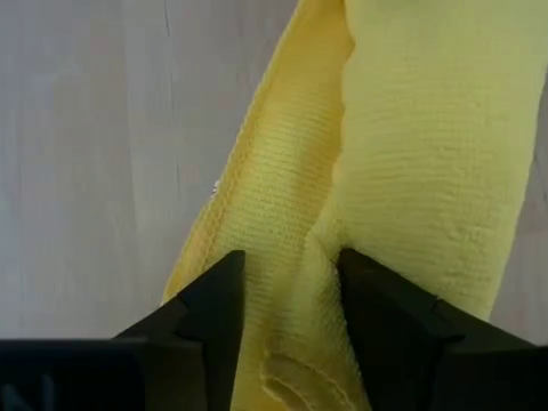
Prompt: From where the camera sits, does the surface at (211, 166) lie nearer than the surface at (381, 203)? (yes/no)
Response: No

Prompt: The surface at (235, 220) is how far from the camera, in inches? A rough figure will do. Say it as you would aloud.
Response: Four inches

Prompt: The surface at (360, 284) and the surface at (95, 312): which one is nearer to the camera?
Response: The surface at (360, 284)

Prompt: So how far is the surface at (216, 138) from the surface at (381, 203), in inches? A rough figure will do. Say it as you would aloud.
Response: Two inches

Prompt: need distance the surface at (95, 312) to the surface at (0, 104)
[inches] A rough figure will do. Say it as you would aloud.
Response: Three inches

